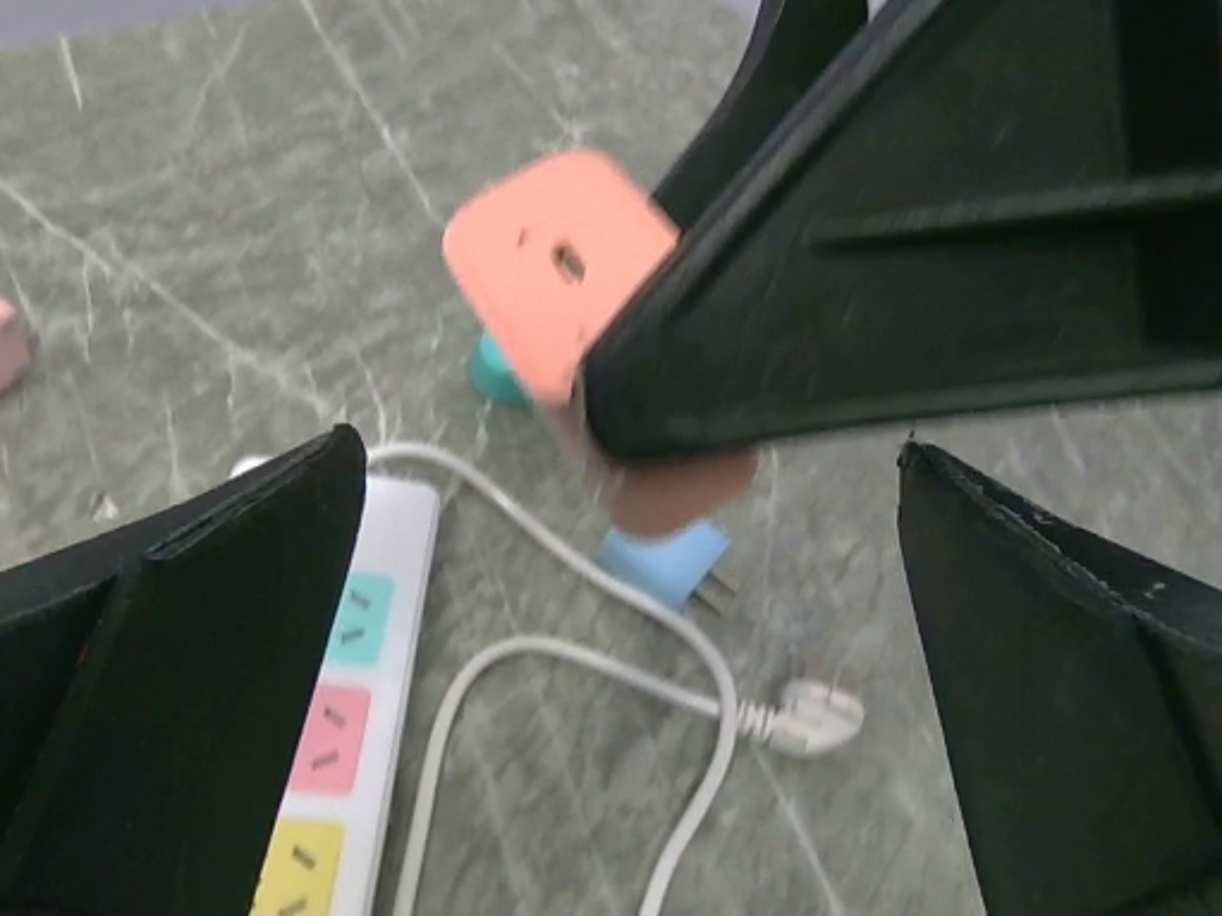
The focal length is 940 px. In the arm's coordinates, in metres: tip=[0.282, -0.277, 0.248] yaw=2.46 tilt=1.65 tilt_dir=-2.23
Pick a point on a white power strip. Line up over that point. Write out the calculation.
White power strip: pixel (328, 831)
Spot straight below the gripper: (626, 459)
Error right in the picture ≈ -0.038 m
Error up in the picture ≈ -0.001 m
Picture right, in the arm's axes = (cos(yaw), sin(yaw)) = (cos(2.46), sin(2.46)) = (-0.777, 0.630)
Picture up, in the arm's axes = (-sin(yaw), cos(yaw)) = (-0.630, -0.777)
Move = error right × picture right + error up × picture up = -0.038 × (-0.777, 0.630) + (-0.001) × (-0.630, -0.777) = (0.030, -0.023) m
New position = tip + move = (0.282, -0.277) + (0.030, -0.023) = (0.312, -0.300) m
Distance to move = √(0.030² + (-0.023)²) = 0.038 m
Already lined up (within 0.02 m)? 0.038 ≥ 0.02, so no
